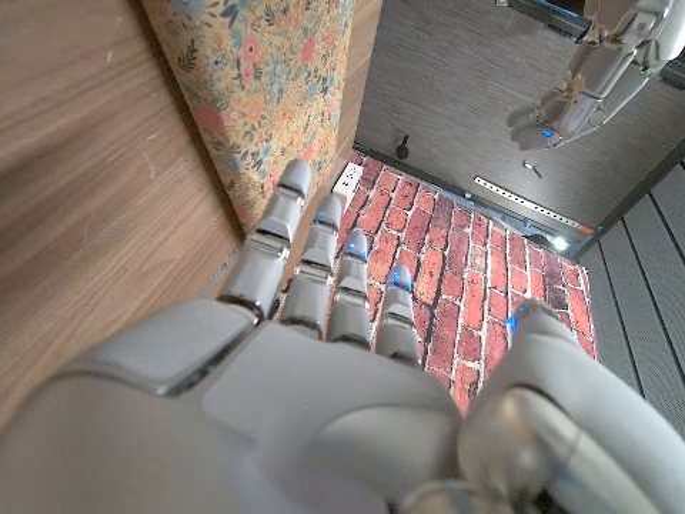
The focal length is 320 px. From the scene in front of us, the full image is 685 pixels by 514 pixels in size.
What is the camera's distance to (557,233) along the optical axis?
206.3cm

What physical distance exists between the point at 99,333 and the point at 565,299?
3.538 ft

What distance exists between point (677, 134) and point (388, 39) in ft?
5.124

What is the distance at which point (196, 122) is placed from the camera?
274 millimetres

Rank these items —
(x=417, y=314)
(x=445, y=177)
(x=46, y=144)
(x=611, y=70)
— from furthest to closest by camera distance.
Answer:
(x=445, y=177) → (x=417, y=314) → (x=611, y=70) → (x=46, y=144)

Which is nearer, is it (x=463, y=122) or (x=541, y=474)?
(x=541, y=474)

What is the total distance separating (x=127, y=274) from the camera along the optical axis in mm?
265

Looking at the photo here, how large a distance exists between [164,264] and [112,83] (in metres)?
0.143

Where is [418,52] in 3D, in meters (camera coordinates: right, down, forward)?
(0.426, -1.029, 1.722)

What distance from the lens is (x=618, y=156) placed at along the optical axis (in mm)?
1598

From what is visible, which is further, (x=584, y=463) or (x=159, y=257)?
(x=159, y=257)

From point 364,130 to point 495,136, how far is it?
32.60 inches

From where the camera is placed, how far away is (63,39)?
0.172 m

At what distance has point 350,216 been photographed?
0.923 m

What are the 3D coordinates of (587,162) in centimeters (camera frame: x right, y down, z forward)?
(142.1, -51.0, 168.6)

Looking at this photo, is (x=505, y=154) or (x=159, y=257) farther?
(x=505, y=154)

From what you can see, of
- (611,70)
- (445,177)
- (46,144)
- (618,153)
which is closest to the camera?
(46,144)

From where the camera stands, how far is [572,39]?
1.405 m

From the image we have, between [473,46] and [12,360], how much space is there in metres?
1.956

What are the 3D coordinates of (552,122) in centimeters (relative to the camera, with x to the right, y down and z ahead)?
(18.5, -10.9, 26.0)

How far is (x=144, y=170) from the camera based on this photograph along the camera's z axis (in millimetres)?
245

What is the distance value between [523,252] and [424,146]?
1.230 m

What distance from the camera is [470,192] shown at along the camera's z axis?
2.119 meters
